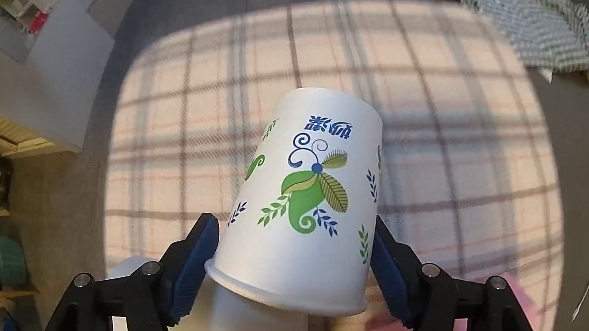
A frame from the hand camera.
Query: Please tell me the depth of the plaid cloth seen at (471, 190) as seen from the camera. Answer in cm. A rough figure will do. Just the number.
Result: 14
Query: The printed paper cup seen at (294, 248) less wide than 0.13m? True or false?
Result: True.
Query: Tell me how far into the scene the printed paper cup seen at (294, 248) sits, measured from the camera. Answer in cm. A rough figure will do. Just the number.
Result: 8
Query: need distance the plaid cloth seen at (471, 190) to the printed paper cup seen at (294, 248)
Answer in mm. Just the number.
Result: 138
